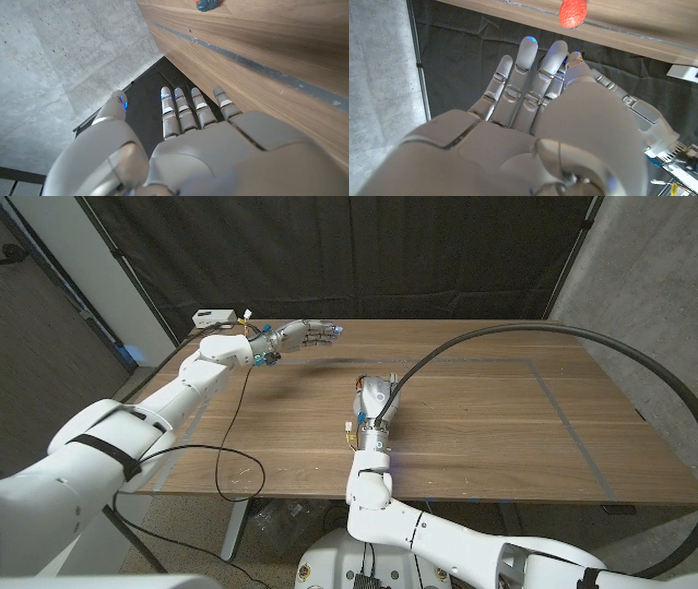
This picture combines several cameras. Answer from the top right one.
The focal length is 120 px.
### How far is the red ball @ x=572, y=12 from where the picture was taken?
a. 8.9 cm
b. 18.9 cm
b

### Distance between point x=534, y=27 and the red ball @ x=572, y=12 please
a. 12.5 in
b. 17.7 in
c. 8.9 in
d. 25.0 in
b

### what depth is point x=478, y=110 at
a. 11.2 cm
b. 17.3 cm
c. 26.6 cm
a

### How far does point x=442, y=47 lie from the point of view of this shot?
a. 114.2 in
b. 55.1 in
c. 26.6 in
c

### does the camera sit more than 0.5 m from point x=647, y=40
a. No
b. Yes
a

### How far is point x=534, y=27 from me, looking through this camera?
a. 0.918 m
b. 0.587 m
b

